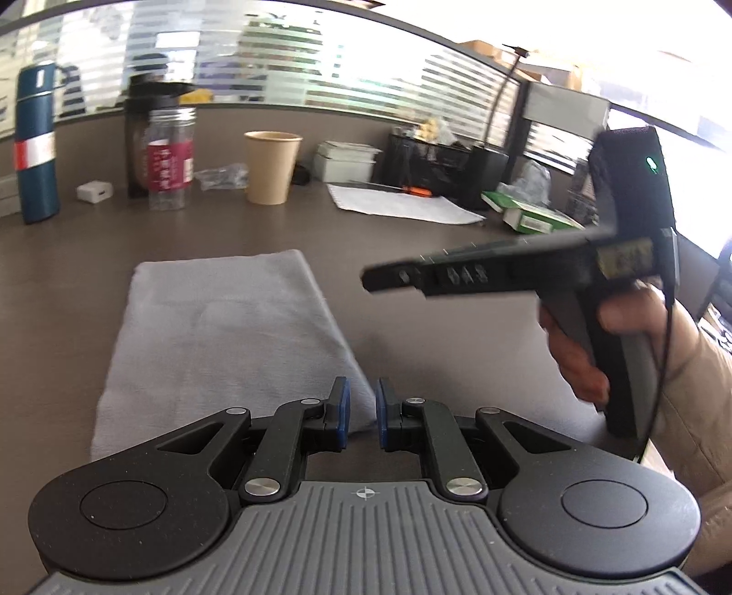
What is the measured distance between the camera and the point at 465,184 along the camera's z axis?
626mm

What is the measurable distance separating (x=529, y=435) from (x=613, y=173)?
12.8 cm

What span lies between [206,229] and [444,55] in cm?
64.7

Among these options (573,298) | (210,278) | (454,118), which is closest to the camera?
(573,298)

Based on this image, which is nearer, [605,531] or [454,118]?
[605,531]

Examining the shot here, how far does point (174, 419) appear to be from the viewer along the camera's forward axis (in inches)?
6.04

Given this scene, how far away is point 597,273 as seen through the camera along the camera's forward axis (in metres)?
0.137

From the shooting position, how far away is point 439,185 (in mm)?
664

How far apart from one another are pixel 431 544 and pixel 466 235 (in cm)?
49.1

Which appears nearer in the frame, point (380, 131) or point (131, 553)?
point (131, 553)

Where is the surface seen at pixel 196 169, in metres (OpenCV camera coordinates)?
(-0.298, -0.244, 0.522)

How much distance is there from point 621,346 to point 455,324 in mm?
146

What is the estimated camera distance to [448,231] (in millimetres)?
487

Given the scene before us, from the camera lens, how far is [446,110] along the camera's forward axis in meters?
0.693

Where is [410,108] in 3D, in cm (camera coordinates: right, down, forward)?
(10.1, -43.2, 65.4)

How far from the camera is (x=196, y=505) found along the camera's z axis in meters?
0.050

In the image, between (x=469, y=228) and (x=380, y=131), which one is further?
(x=380, y=131)

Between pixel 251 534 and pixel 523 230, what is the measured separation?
0.603 m

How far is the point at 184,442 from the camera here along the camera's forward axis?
0.075 meters

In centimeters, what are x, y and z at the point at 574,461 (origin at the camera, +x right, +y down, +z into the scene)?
(4.8, 3.5, 6.1)

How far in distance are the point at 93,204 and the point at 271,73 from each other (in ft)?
1.234

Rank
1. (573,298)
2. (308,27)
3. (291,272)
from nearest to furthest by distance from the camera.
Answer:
(573,298) → (291,272) → (308,27)

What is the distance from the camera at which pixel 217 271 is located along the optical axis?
0.282 meters
